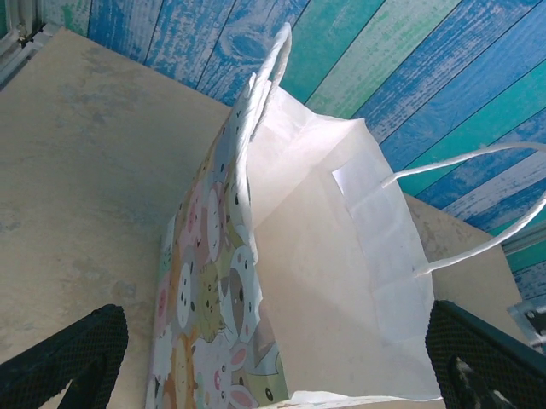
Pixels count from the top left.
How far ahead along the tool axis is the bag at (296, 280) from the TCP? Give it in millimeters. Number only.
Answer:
195
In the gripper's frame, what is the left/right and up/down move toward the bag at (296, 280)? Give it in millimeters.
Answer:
20 to the right; 148 down
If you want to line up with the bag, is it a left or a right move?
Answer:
right
